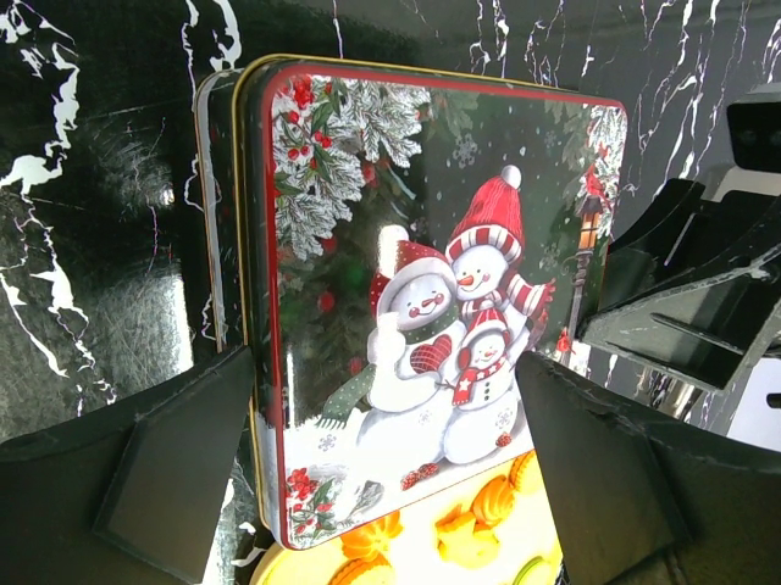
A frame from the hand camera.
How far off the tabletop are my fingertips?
7.8 cm

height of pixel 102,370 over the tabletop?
0.0 cm

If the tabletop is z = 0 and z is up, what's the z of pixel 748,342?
11.6 cm

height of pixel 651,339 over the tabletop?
8.6 cm

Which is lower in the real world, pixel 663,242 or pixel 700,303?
pixel 663,242

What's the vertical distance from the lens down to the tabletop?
18.7 cm

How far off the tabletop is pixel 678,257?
6.1 cm

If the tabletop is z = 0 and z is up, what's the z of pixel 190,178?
0.0 cm

